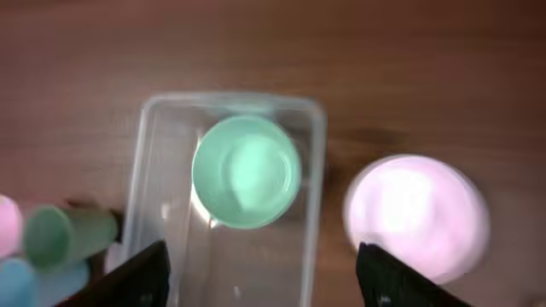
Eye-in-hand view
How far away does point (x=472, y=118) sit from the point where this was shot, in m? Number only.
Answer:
0.303
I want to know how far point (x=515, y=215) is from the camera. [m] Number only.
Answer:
0.284
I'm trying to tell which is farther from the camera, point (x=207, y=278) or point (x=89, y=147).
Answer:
point (x=89, y=147)
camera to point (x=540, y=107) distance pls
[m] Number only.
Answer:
0.290
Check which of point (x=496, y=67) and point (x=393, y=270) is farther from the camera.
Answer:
point (x=496, y=67)
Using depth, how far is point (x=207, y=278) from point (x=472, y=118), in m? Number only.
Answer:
0.363
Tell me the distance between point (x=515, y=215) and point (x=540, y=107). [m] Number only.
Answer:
0.117
